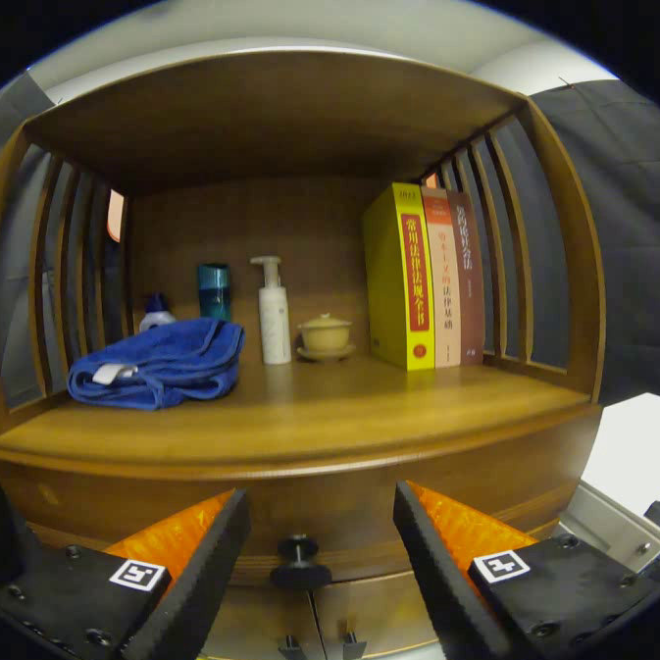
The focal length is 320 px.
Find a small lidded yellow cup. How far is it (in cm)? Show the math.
Pixel: (325, 335)
Endpoints: (297, 337), (349, 337)
Apparent span = 349 - 297 = 52 px
Physical span ~ 7.9 cm
Distance from the camera = focal length * physical span / apparent span = 320 * 7.9 / 52 = 48.6 cm
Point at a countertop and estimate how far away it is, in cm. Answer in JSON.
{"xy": [289, 412], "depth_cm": 26.1}
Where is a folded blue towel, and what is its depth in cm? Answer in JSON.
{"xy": [157, 365], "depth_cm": 29.0}
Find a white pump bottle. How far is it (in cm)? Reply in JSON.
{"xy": [273, 312], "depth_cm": 50.4}
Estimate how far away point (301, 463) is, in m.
0.18
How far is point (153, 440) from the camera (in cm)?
20.7
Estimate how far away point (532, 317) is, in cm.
32.2
